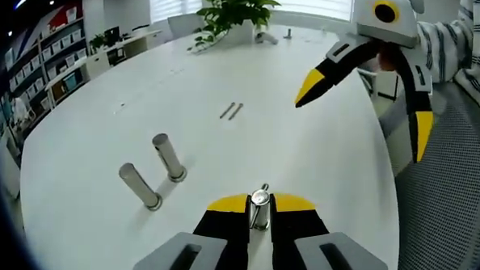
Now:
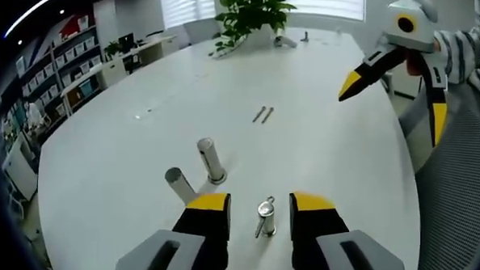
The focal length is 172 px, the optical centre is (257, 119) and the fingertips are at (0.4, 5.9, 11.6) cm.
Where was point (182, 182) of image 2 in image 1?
[136, 179]
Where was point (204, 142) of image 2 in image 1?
[159, 138]
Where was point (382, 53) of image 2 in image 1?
[351, 47]
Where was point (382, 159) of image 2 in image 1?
[358, 163]
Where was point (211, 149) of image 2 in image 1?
[167, 146]
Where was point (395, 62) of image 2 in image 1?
[366, 57]
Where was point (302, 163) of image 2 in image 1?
[268, 162]
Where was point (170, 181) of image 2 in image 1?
[123, 177]
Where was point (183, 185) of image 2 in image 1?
[138, 182]
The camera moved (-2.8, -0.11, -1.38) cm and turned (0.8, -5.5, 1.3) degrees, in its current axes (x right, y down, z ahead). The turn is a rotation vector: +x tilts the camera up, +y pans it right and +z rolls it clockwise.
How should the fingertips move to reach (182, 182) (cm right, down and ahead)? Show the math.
Same point in image 1: (136, 179)
Lens distortion: too large to triangulate
Depth ≈ 15.5 cm
Right of the camera ≈ -7.7 cm
Down from the camera ≈ 6.4 cm
From the fingertips = (right, down, depth) − fingertips = (-7.7, 6.4, 15.5) − (0.4, 5.9, 11.6) = (-8.1, 0.5, 3.9) cm
If I closed now, would that point be between the fingertips? no
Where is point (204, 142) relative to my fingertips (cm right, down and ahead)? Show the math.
Same point in image 1: (159, 138)
Lens distortion: too large to triangulate
Depth ≈ 18.9 cm
Right of the camera ≈ -6.1 cm
Down from the camera ≈ 2.6 cm
From the fingertips = (right, down, depth) − fingertips = (-6.1, 2.6, 18.9) − (0.4, 5.9, 11.6) = (-6.5, -3.3, 7.3) cm
If I closed now, would that point be between the fingertips? no
